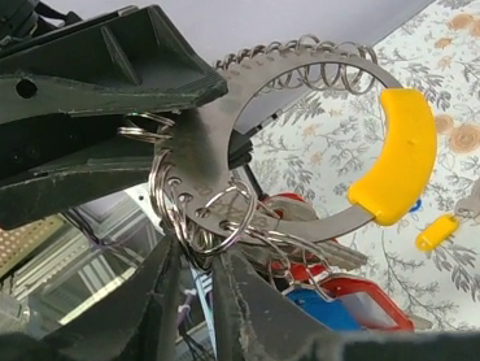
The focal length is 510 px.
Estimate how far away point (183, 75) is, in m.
0.174
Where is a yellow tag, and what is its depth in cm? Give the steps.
Position in the image: (432, 236)
Endpoints: (418, 248), (454, 217)
Apparent size = sqrt((454 - 418)^2 + (248 - 217)^2) = 48 px
Real size ≈ 4.8 cm
Distance = focal length * real size / apparent size = 510 * 4.8 / 48 = 51.0 cm
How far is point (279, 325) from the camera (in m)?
0.082
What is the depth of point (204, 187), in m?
0.160
